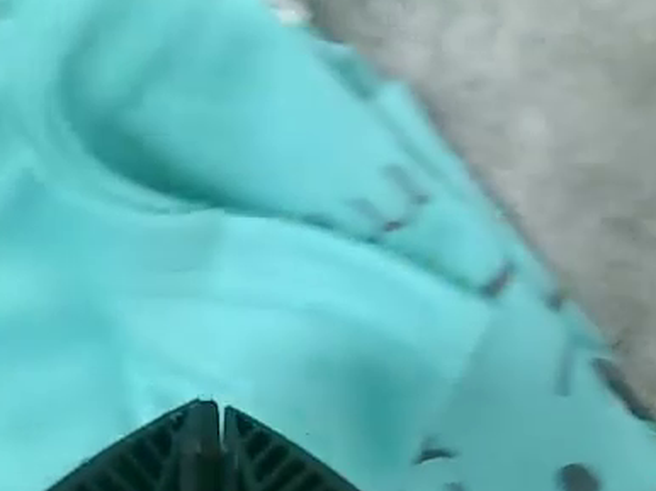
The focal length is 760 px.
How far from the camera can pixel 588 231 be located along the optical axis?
0.600 feet

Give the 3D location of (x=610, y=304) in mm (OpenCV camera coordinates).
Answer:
(67, 14, 187)

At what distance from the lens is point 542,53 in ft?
0.57

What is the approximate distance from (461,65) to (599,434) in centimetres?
8.9

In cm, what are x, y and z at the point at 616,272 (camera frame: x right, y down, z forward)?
(6.7, 0.7, 18.6)

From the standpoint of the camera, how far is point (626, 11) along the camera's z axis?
0.18 m

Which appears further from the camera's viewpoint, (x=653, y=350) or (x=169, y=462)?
(x=653, y=350)

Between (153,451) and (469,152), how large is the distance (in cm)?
10.0

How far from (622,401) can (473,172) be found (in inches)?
2.52

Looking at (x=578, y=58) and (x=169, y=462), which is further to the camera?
(x=578, y=58)

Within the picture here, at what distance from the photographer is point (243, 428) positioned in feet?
0.40

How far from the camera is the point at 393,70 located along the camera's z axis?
0.557 ft

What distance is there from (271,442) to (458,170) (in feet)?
0.27

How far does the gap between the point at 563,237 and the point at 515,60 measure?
0.04 metres

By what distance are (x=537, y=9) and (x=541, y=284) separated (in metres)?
0.06

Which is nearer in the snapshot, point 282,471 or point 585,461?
point 282,471

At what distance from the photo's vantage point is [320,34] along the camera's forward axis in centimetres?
16.6

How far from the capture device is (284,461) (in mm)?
111

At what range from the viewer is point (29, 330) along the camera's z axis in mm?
144

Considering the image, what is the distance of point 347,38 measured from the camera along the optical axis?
0.549ft

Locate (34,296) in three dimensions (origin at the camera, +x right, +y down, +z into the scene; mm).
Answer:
(-56, 10, 143)
